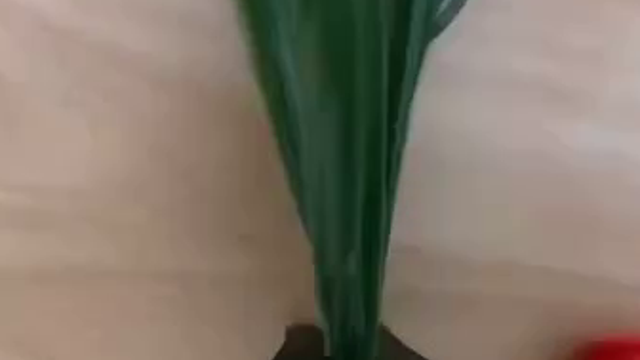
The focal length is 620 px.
- estimated depth of pixel (475, 149): 10.7cm
- dist pixel (126, 155) to pixel (507, 56): 6.5cm
- pixel (507, 56) distance from lens: 10.5cm
- lens-to-pixel (14, 197) distance: 10.3cm
